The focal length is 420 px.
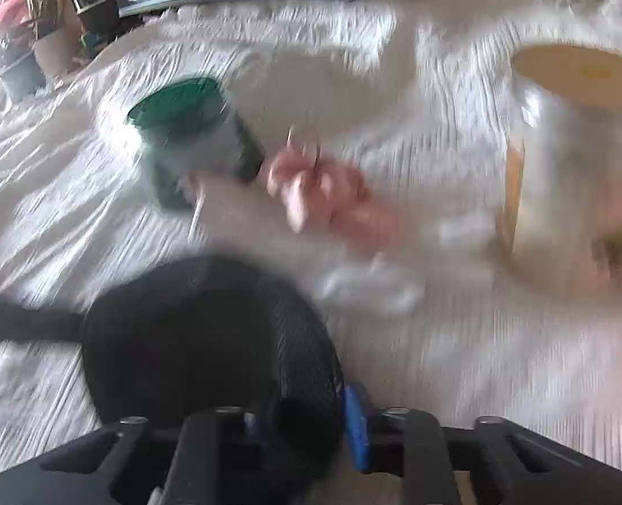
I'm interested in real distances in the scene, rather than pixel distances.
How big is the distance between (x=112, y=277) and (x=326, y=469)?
20.5 centimetres

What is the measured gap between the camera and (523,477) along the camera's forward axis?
5.9 centimetres

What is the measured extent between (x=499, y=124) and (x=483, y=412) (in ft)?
0.68

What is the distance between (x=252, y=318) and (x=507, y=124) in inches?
9.02

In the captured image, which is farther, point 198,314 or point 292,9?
point 292,9

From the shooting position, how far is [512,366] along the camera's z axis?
0.16m

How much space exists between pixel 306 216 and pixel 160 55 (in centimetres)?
34.9

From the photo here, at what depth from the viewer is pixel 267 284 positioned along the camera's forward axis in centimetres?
15.6

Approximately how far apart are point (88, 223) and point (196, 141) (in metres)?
0.15

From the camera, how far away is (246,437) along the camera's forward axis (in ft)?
0.27

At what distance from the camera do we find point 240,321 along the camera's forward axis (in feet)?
0.49

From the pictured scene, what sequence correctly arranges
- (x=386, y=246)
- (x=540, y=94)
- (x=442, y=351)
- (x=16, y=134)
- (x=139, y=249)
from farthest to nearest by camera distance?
(x=16, y=134) > (x=139, y=249) > (x=386, y=246) > (x=442, y=351) > (x=540, y=94)

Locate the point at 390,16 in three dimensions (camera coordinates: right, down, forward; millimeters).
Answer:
(70, -215, 337)

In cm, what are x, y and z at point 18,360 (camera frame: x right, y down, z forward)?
(-19.8, 6.9, 23.1)

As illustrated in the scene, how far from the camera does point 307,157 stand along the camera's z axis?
0.21m

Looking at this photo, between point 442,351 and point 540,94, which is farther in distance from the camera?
point 442,351

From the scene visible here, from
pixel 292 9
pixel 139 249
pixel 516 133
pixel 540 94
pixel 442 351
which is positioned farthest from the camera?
pixel 292 9

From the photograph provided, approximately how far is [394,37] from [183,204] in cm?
22.9

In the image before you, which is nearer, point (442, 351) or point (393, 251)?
point (442, 351)

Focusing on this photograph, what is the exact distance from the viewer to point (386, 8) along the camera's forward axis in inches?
13.45

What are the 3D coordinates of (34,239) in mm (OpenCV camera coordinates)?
(-249, -17, 327)

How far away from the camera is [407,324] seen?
0.617 ft

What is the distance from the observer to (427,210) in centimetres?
23.9
